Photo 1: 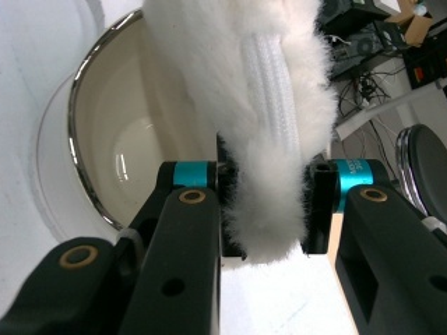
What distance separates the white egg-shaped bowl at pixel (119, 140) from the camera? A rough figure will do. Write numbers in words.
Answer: one hundred ninety-one millimetres
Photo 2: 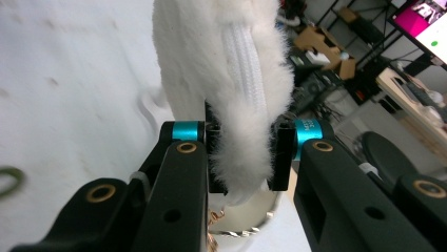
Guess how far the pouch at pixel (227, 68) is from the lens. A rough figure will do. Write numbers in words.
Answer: ninety millimetres
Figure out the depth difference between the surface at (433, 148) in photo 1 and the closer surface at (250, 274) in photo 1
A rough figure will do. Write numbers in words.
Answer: six hundred four millimetres
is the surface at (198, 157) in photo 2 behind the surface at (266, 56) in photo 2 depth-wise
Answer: no
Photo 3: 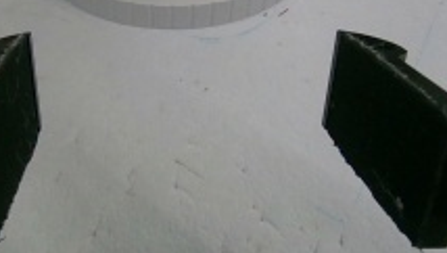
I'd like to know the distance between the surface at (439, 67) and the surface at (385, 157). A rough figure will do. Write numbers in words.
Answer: one hundred fifty-one millimetres
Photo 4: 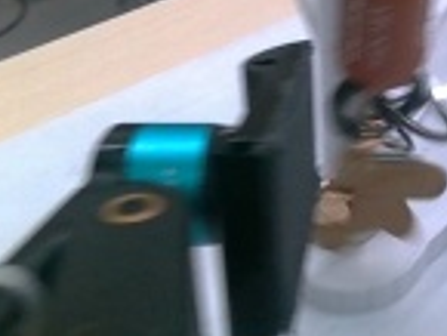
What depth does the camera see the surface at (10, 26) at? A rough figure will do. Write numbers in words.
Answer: one thousand three hundred eighty millimetres
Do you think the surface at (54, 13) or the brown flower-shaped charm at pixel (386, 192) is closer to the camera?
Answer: the brown flower-shaped charm at pixel (386, 192)
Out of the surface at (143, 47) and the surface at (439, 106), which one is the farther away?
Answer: the surface at (143, 47)
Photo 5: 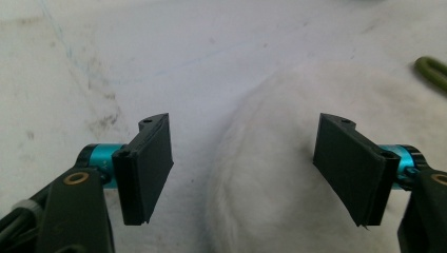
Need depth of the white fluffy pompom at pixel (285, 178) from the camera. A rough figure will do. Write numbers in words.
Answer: one hundred twenty-one millimetres
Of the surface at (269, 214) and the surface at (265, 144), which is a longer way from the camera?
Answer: the surface at (265, 144)
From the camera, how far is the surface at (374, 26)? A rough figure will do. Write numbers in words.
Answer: two hundred twenty-nine millimetres
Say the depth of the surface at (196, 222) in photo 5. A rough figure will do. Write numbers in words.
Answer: one hundred three millimetres
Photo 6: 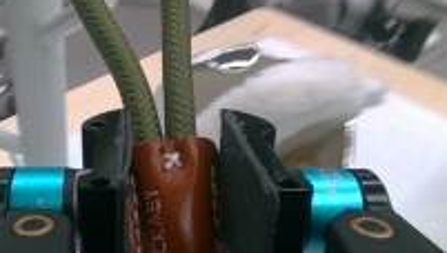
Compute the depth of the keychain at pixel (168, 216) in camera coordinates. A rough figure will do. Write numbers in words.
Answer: ninety-six millimetres
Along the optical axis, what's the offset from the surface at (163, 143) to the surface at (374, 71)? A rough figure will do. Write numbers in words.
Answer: five hundred five millimetres
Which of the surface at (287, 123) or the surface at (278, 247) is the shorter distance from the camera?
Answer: the surface at (278, 247)
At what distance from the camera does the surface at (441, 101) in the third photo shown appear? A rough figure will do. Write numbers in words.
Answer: eighty-five millimetres
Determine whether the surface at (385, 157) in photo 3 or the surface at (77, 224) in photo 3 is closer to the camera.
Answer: the surface at (385, 157) in photo 3
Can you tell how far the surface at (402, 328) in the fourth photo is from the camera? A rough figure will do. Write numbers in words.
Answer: two hundred twenty-nine millimetres
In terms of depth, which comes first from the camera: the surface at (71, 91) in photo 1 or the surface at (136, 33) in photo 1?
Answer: the surface at (71, 91) in photo 1
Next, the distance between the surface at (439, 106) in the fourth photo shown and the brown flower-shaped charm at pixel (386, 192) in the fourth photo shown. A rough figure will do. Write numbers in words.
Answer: one hundred four millimetres
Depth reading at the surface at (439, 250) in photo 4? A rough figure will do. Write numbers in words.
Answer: two hundred forty-two millimetres
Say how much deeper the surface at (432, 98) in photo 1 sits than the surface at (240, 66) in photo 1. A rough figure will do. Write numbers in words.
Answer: one thousand three hundred seven millimetres
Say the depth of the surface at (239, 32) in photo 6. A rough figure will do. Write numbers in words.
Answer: six hundred twenty-four millimetres
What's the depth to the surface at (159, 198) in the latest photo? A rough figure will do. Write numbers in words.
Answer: ninety-seven millimetres
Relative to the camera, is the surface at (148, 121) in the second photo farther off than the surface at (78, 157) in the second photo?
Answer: yes
